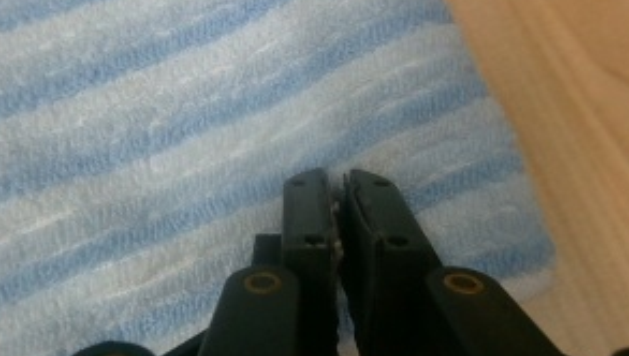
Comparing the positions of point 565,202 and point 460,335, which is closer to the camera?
point 460,335

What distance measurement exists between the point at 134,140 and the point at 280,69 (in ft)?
0.14

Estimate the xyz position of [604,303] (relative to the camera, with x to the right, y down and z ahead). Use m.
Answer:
(0.074, 0.032, 0.123)

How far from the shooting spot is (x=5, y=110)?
118 millimetres

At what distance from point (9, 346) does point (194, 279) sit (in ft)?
0.17

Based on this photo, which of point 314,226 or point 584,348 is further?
point 584,348

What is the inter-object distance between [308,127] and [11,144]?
0.254 ft

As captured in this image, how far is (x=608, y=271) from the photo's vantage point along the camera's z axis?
0.405ft

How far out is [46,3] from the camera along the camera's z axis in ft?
0.40

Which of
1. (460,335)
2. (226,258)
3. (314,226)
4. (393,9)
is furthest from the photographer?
(393,9)

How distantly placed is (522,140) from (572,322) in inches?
1.91

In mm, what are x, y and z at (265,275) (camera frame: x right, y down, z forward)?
(-8, 16, 74)

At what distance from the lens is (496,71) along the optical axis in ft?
0.42

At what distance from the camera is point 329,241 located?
3.09 inches

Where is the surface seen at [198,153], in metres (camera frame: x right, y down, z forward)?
(-0.030, -0.006, 0.120)

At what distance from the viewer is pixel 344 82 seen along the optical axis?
12.4 cm

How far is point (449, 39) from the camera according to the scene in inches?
5.00

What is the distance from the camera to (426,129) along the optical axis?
0.406 ft

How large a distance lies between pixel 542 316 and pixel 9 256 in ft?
0.45

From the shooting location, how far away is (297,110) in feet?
0.40

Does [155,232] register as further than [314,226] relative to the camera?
Yes

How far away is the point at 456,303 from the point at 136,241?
8.2 centimetres

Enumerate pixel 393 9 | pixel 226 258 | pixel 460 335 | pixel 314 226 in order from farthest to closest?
pixel 393 9 > pixel 226 258 > pixel 314 226 > pixel 460 335
